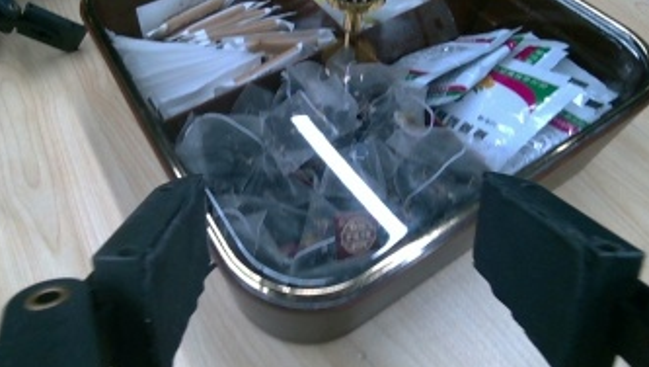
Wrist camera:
| measured depth of the surface at (106, 305) | 65 millimeters |
| measured depth of the tea bags at (322, 170) | 190 millimeters |
| measured depth of the surface at (531, 41) | 266 millimeters |
| measured depth of the surface at (587, 182) | 262 millimeters |
| measured depth of the surface at (595, 211) | 252 millimeters |
